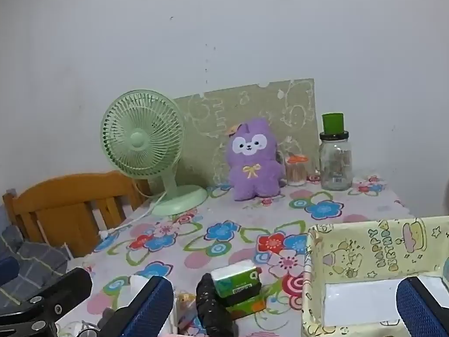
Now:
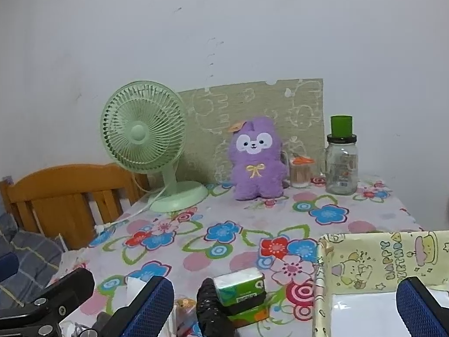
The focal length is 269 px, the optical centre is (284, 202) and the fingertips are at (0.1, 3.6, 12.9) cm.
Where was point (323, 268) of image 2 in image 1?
[312, 256]
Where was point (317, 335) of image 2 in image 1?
[304, 316]
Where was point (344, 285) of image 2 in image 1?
[336, 274]
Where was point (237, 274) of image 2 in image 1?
[233, 266]
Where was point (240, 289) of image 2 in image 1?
[236, 281]
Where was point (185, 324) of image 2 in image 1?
[186, 317]
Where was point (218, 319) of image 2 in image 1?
[215, 309]
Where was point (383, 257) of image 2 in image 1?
[372, 245]
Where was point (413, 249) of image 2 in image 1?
[401, 236]
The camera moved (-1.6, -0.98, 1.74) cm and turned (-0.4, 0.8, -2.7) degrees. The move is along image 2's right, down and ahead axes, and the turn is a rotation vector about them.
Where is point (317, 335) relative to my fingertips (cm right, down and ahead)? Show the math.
In image 1: (304, 316)
Lens distortion: too large to triangulate
Estimated depth: about 17.6 cm
Right of the camera: about 2.4 cm
Down from the camera: about 9.6 cm
Offset = (right, down, depth) - fingertips = (2.4, 9.6, 17.6) - (0.1, 3.6, 12.9) = (2.3, 6.0, 4.7) cm
Between the fingers? no
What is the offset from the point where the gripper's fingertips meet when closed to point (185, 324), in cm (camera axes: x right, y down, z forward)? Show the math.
In image 1: (186, 317)
Lens distortion: too large to triangulate
Estimated depth: about 29.7 cm
Right of the camera: about -12.5 cm
Down from the camera: about 15.3 cm
Offset = (right, down, depth) - fingertips = (-12.5, 15.3, 29.7) - (0.1, 3.6, 12.9) = (-12.6, 11.7, 16.8) cm
Between the fingers? no
